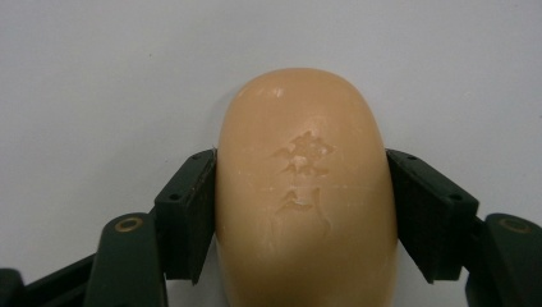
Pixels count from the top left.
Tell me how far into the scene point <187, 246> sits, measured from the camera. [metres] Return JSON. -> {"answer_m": 0.068}
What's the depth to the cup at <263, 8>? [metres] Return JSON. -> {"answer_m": null}
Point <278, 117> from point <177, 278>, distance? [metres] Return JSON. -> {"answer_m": 0.052}
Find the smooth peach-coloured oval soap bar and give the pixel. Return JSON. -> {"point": [304, 192]}
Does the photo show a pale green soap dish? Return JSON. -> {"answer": false}
